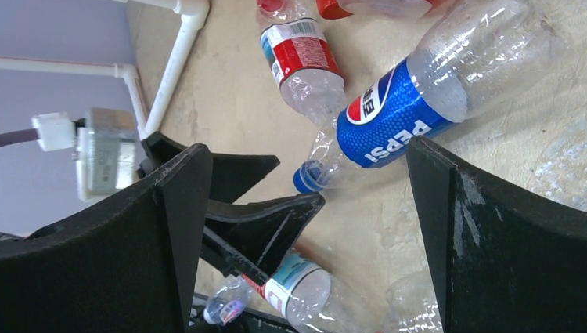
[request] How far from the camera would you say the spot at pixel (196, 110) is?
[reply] 62.4 centimetres
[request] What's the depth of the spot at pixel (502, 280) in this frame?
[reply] 7.2 centimetres
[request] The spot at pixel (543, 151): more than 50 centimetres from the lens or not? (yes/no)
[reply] No
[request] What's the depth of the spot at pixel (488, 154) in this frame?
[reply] 22.6 centimetres
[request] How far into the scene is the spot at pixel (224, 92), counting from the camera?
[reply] 54.0 centimetres
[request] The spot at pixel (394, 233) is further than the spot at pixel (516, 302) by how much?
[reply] 21.2 centimetres
